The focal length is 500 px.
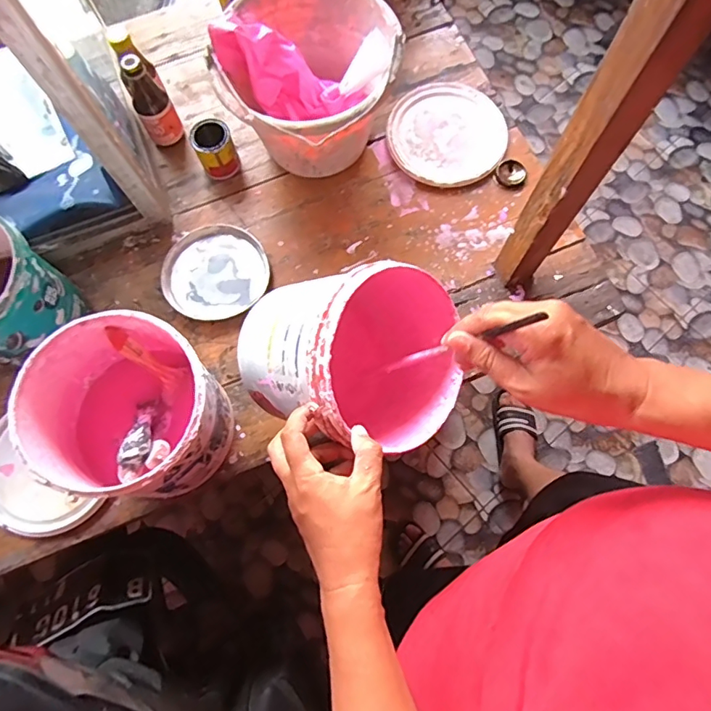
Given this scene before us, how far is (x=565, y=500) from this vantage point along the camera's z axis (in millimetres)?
719

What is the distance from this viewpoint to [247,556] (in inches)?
52.86

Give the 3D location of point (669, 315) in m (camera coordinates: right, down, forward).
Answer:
(0.920, -0.118, 1.462)

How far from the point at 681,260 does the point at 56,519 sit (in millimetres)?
1700

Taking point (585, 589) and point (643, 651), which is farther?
point (585, 589)

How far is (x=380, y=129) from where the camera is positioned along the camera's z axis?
0.783 meters

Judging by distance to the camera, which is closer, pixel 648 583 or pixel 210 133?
pixel 648 583

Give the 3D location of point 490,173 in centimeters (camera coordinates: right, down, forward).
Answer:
(20.4, -27.4, 75.3)

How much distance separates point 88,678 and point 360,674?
38.7 cm

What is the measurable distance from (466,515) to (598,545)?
1030mm

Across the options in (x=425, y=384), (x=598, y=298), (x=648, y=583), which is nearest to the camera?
(x=648, y=583)

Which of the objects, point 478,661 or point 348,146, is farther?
point 348,146

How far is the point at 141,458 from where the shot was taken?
19.61 inches

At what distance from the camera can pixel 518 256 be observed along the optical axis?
0.628 m

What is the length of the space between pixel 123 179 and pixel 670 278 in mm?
1501

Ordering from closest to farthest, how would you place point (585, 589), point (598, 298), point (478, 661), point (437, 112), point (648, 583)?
point (648, 583), point (585, 589), point (478, 661), point (598, 298), point (437, 112)

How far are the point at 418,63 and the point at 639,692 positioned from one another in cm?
86.3

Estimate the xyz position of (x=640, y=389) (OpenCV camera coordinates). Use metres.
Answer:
(0.196, 0.024, 0.342)

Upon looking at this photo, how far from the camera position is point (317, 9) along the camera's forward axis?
2.294 feet

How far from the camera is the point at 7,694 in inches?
18.49

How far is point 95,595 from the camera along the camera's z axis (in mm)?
711

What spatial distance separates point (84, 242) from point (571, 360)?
0.682 metres

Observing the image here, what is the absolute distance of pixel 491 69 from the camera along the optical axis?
5.802 ft
